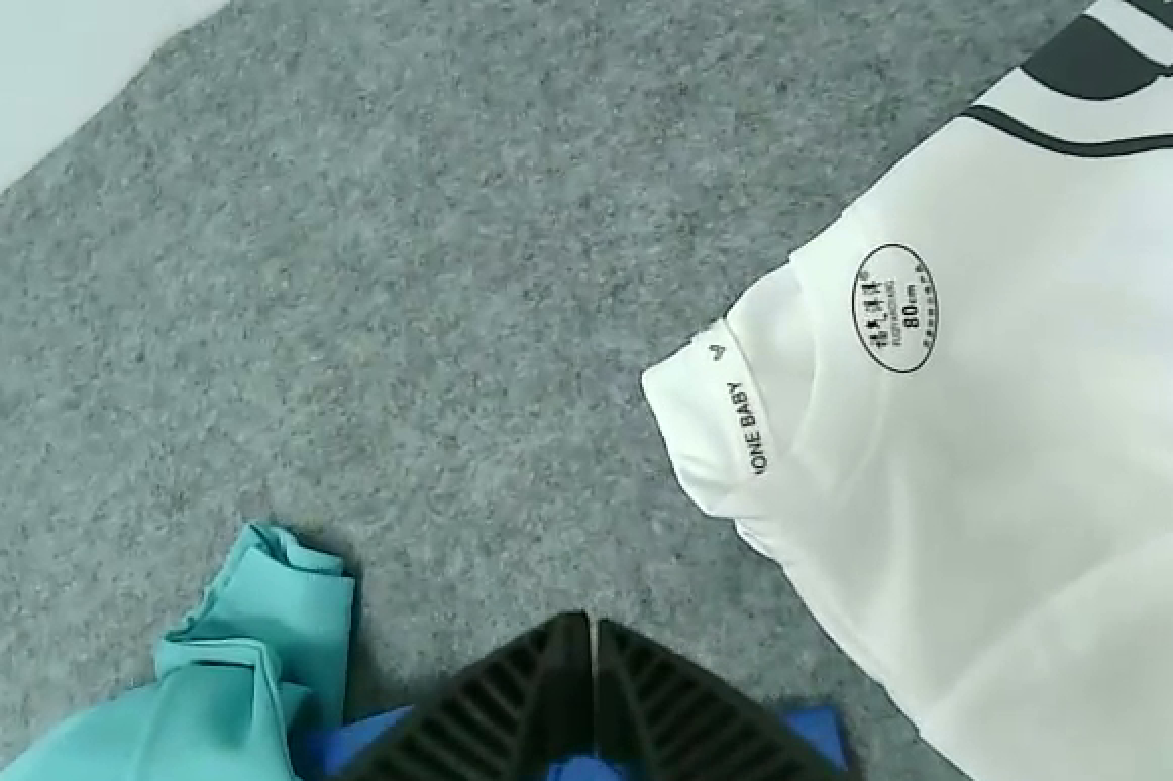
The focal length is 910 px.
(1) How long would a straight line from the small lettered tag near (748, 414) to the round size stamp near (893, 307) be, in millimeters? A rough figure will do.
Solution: 45 millimetres
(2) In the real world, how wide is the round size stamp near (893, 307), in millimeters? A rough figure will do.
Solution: 20 millimetres
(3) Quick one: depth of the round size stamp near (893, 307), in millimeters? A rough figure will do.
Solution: 227 millimetres
